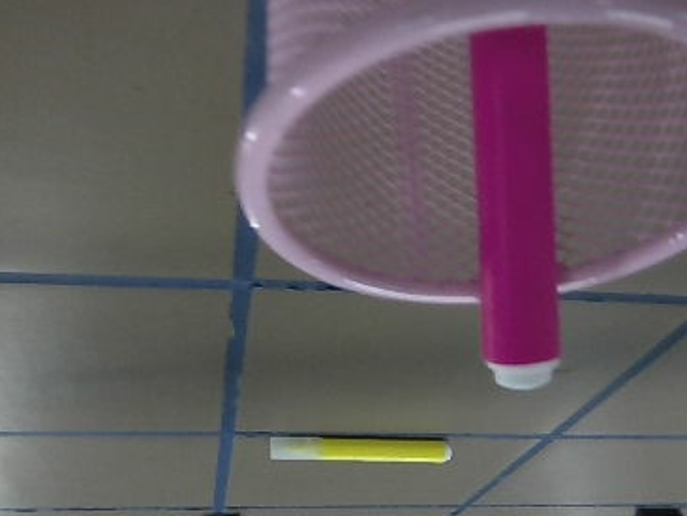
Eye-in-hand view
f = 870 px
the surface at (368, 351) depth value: 19.1 inches.
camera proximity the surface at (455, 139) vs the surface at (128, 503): The surface at (455, 139).
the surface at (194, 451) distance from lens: 25.6 inches.
